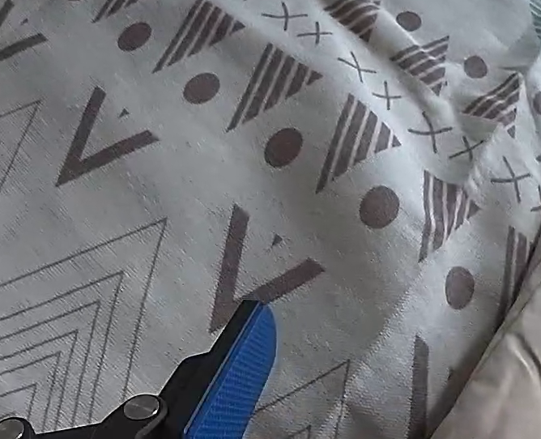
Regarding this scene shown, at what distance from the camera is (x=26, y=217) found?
17.0cm

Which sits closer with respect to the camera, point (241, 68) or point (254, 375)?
point (254, 375)

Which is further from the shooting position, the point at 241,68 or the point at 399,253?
the point at 241,68

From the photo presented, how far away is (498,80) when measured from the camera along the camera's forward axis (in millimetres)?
228

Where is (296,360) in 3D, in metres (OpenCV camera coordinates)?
(0.007, 0.045, 0.157)

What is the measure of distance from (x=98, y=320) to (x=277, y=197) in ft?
0.256

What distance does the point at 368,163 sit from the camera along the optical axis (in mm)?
184

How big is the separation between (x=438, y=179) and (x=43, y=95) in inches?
6.73

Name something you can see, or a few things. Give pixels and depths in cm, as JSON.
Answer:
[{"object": "patterned blanket", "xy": [104, 66], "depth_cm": 20.0}]

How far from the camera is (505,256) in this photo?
0.180 metres

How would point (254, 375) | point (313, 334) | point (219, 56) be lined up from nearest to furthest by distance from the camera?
point (254, 375) → point (313, 334) → point (219, 56)

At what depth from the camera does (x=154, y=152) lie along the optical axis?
0.186m

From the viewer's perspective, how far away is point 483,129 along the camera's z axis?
8.14 inches

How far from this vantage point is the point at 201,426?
0.263ft

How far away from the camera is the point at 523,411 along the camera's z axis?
5.15 inches

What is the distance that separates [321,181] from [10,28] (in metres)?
0.165

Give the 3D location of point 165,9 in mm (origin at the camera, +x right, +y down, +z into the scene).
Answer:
(-54, -95, 217)

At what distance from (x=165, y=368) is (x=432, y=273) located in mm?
98
